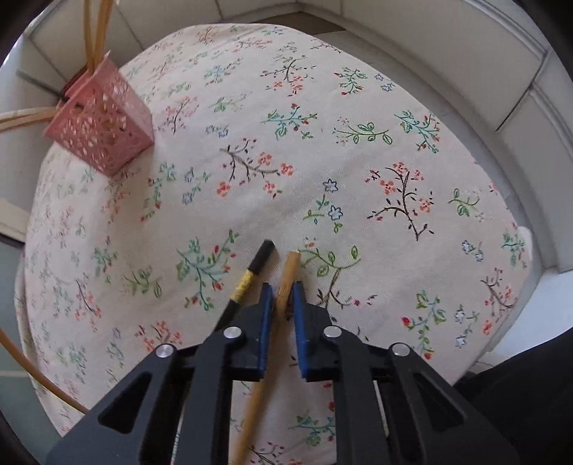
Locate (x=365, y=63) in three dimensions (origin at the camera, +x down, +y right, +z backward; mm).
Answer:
(-188, 89, -172)

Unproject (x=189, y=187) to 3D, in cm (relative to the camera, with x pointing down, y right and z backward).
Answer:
(-3.7, -7.0, -15.3)

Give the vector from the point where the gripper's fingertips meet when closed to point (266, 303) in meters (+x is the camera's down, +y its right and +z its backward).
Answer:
(-0.005, -0.009, 0.028)

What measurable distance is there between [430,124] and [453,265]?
0.397 ft

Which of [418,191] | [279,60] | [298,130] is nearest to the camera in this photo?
[418,191]

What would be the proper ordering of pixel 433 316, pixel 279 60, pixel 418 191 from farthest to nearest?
pixel 279 60 > pixel 418 191 > pixel 433 316

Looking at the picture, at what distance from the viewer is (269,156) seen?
0.495 ft

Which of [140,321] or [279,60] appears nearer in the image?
[140,321]

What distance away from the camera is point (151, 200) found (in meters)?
0.156

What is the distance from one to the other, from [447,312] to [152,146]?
0.913 feet

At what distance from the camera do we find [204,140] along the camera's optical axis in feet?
0.539

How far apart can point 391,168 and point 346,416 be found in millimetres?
147

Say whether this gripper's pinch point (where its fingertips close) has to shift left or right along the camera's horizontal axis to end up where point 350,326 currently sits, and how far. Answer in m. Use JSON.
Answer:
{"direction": "right", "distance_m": 0.038}

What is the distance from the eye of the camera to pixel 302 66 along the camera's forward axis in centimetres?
17.9

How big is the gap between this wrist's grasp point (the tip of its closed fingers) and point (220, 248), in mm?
51

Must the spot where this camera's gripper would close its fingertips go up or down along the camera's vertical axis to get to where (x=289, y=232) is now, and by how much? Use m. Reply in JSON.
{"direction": "up", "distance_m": 0.039}

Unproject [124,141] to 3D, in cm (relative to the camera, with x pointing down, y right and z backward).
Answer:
(-8.9, -14.8, -15.2)

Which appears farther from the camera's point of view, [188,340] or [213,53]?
[213,53]

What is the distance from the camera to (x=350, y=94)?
0.159 m

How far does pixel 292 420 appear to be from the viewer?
10.2 cm

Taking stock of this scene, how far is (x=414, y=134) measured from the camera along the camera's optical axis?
14.1cm

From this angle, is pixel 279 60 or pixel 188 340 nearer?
pixel 188 340

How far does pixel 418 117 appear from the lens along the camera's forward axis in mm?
146

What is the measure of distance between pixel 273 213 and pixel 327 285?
0.056 meters

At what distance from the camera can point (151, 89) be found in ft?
0.693

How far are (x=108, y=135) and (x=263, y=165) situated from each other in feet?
0.486

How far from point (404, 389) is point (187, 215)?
0.157 metres
